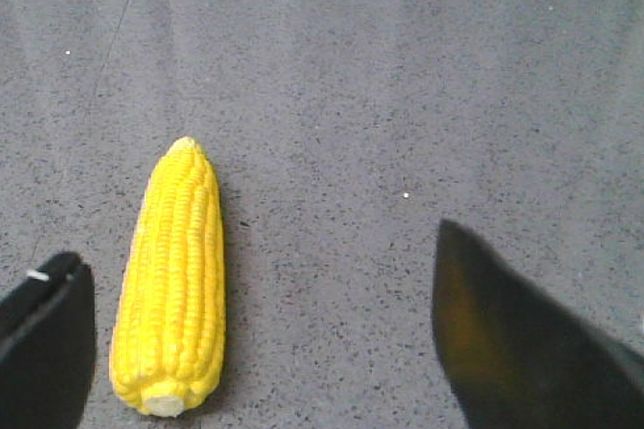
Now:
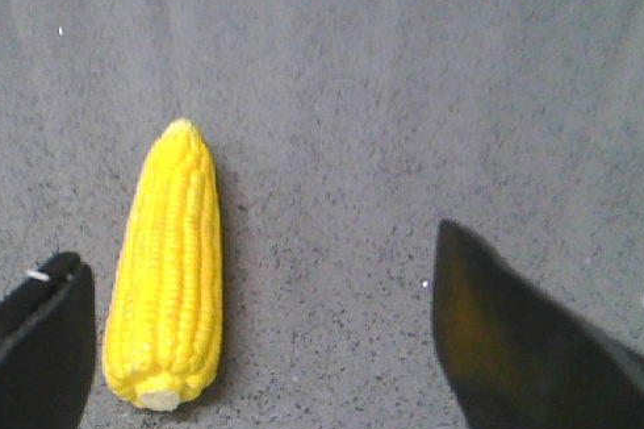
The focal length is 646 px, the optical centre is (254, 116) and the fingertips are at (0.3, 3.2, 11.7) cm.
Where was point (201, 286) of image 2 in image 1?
[205, 295]
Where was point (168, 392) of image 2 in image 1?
[173, 398]
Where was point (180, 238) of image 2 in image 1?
[185, 250]
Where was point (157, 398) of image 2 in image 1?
[161, 403]
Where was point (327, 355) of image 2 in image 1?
[327, 366]
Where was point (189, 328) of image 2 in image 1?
[194, 335]
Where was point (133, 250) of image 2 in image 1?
[139, 261]
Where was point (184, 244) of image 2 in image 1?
[189, 256]
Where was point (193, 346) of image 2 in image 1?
[197, 353]
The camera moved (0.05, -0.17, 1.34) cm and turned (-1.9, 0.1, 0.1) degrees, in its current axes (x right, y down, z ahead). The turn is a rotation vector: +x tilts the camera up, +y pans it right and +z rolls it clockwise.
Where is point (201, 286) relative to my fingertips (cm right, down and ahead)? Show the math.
Same point in image 1: (205, 295)
Lens distortion: small, but there's too little parallax to triangulate reliably
Depth by eye ≈ 29.3 cm
Right of the camera = (x - centre x) × depth / focal length = (201 - 254) × 29.3 / 646 = -2.4 cm
Down from the camera = (y - centre y) × depth / focal length = (286 - 116) × 29.3 / 646 = 7.7 cm
From the fingertips = (right, down, depth) - fingertips = (-2.4, 7.7, 29.3) - (0.3, 3.2, 11.7) = (-2.7, 4.5, 17.6) cm
Between the fingers? no
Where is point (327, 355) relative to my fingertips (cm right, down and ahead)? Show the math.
Same point in image 1: (327, 366)
Lens distortion: small
Corrected for the turn = (327, 366) rotated by (1.9, -0.1, -0.1) degrees = (325, 342)
Parallax in y = 342 - 355 = -13 px
Pixels from centre = 342 - 116 = 226 px
Depth = (focal length × move down - pixels from centre × move ahead) / parallax = (646 × (-0.17) - 226 × 1.34) / (-13) = (-109.82 - 302.84) / (-13) = -412.66 / (-13) = 31.7 cm
Right of the camera = (x - centre x) × depth / focal length = (327 - 254) × 31.7 / 646 = 3.6 cm
Down from the camera = (y - centre y) × depth / focal length = (355 - 116) × 31.7 / 646 = 11.7 cm
From the fingertips = (right, down, depth) - fingertips = (3.6, 11.7, 31.7) - (0.3, 3.2, 11.7) = (3.3, 8.5, 20.0) cm
Between the fingers? no
